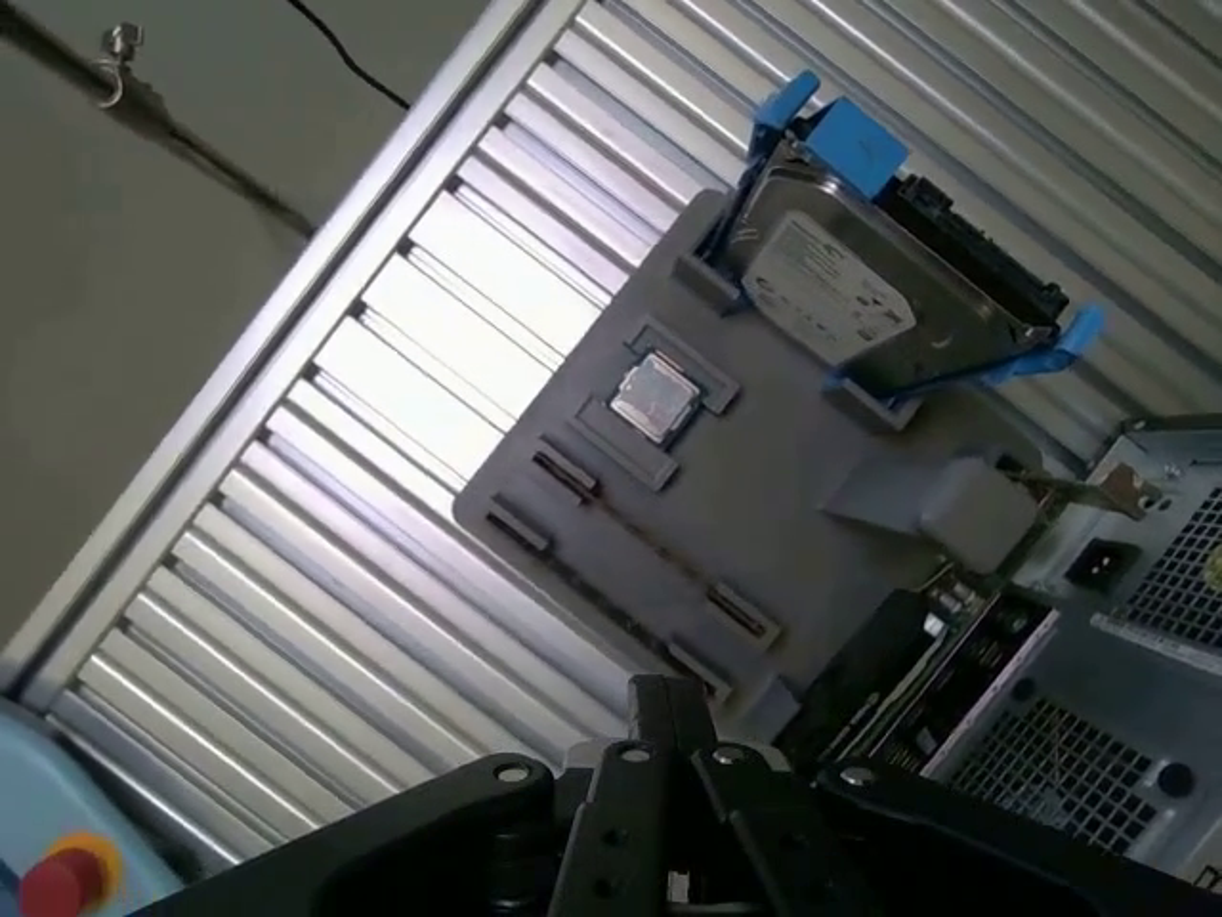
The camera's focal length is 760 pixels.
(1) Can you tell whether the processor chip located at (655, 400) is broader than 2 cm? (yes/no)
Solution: Yes
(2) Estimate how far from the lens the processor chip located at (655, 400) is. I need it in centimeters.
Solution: 35.4
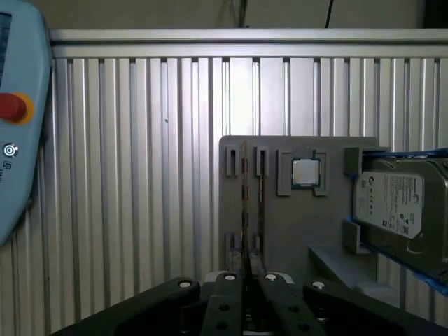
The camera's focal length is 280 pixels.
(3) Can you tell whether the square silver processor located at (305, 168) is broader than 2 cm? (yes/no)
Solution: Yes
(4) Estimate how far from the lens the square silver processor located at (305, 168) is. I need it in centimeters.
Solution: 33.6
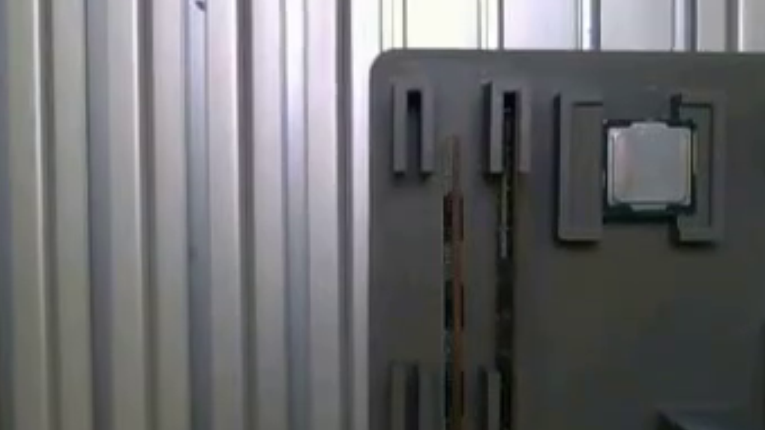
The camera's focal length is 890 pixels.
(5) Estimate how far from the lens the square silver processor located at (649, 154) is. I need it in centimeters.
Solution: 33.6
